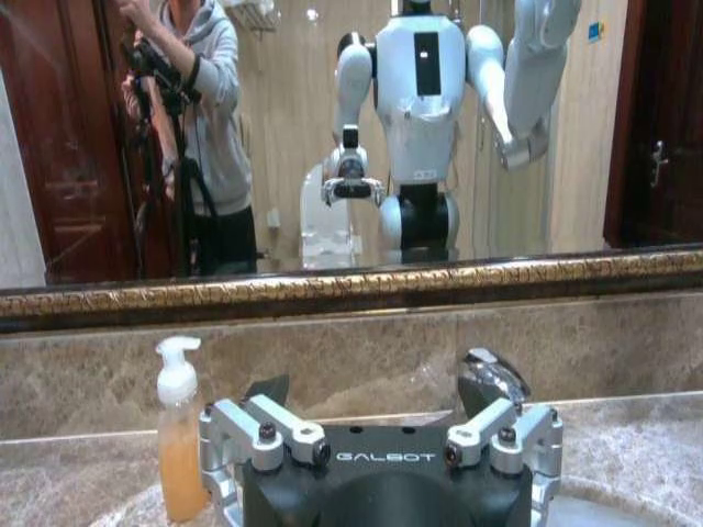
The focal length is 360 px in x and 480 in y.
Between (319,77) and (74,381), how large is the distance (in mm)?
1936

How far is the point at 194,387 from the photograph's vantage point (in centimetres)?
38.8

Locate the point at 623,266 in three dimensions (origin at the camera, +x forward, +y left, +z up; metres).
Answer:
(0.475, -0.358, 0.002)

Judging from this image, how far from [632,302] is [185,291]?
0.59 m

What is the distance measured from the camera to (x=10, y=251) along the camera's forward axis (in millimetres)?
1033

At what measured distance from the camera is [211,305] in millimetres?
457

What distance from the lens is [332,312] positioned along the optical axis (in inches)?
18.62

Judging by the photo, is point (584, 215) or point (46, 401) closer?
point (46, 401)

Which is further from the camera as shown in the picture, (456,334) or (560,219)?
(560,219)

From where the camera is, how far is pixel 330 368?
0.49 metres

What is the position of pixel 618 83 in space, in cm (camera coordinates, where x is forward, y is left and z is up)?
(161.5, -119.7, 62.8)

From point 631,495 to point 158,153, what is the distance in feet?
5.11

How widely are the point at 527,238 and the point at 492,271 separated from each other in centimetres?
213.0

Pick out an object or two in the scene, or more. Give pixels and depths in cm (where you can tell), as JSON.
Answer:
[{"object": "faucet", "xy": [492, 378]}, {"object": "soap bottle", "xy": [179, 434], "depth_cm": 37.3}]

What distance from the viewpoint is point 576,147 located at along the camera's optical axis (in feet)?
6.24

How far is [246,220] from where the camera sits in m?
1.44

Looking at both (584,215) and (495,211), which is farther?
(495,211)

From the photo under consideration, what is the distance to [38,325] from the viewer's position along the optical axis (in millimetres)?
457
